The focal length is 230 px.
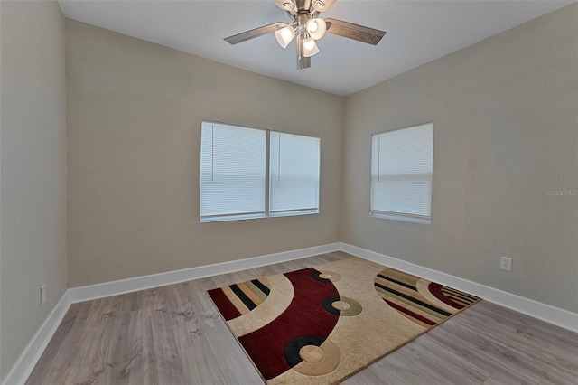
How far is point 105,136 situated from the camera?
7.70 feet

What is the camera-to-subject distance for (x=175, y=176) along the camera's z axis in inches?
107

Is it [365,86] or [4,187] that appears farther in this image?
[365,86]

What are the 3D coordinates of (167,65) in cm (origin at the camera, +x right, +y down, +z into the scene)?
(-138, -144, 263)

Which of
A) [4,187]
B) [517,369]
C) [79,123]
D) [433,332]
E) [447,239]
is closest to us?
[4,187]

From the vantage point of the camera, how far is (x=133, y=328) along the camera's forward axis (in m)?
1.87

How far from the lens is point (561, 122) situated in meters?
1.99

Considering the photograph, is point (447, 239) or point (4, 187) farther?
point (447, 239)

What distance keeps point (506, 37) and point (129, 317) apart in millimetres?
4371

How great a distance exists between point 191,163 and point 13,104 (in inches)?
60.1

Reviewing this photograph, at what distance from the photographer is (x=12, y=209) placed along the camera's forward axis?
1317mm

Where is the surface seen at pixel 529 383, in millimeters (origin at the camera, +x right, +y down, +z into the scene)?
(1450, 1150, 1400)

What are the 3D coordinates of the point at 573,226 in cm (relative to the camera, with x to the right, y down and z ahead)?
(238, 28, 194)

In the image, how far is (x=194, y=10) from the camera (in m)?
2.04

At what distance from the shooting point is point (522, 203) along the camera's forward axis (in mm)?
2195

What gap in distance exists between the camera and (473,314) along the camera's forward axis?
2148 mm

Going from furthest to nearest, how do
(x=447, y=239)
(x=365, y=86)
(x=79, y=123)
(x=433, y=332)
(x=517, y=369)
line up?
(x=365, y=86) → (x=447, y=239) → (x=79, y=123) → (x=433, y=332) → (x=517, y=369)

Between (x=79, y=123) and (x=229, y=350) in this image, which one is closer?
(x=229, y=350)

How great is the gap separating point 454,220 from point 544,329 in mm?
1119

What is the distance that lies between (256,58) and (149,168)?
71.1 inches

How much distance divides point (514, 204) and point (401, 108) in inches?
67.7

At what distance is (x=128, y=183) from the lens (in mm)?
2473

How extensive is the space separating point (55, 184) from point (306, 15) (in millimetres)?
2442
